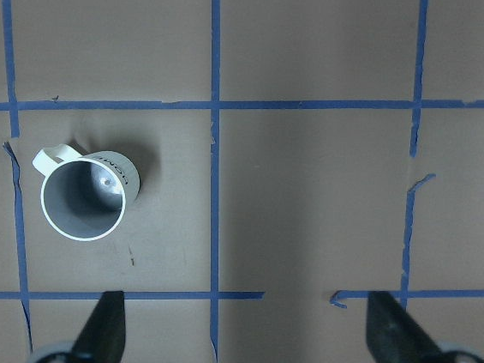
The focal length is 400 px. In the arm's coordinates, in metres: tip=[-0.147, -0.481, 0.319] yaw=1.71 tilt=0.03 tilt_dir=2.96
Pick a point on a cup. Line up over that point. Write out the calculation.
Cup: at (88, 190)
Going straight down, the gripper lands at: (221, 184)
Gap right in the image ≈ -0.162 m
Gap up in the image ≈ -0.005 m
Image right, in the arm's axes = (cos(yaw), sin(yaw)) = (cos(1.71), sin(1.71)) = (-0.139, 0.990)
Image up, in the arm's axes = (-sin(yaw), cos(yaw)) = (-0.990, -0.139)
Move = gap right × image right + gap up × image up = -0.162 × (-0.139, 0.990) + (-0.005) × (-0.990, -0.139) = (0.027, -0.160) m
Target = tip + move = (-0.147, -0.481) + (0.027, -0.160) = (-0.120, -0.641) m
Length of the move = √(0.027² + (-0.160)²) = 0.162 m
Lined up to begin with (within 0.02 m)? 0.162 ≥ 0.02, so no
